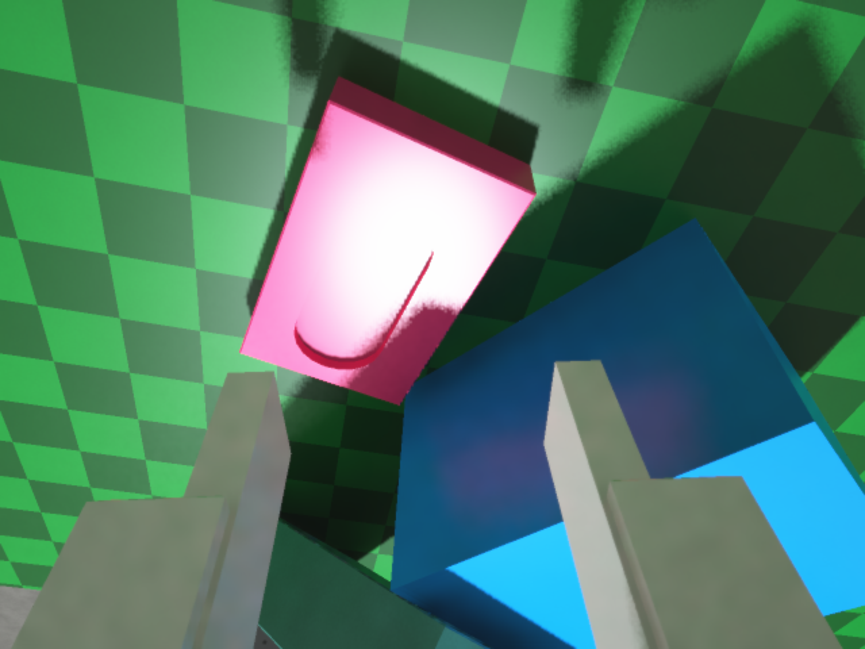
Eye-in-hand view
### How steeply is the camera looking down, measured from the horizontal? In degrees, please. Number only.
49

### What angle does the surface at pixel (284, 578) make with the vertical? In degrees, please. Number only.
0

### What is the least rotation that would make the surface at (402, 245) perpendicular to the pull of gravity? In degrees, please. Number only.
0

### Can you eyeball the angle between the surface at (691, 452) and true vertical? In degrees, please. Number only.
0

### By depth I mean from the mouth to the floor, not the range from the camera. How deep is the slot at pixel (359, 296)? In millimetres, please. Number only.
3

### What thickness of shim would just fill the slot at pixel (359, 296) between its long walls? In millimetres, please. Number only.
25

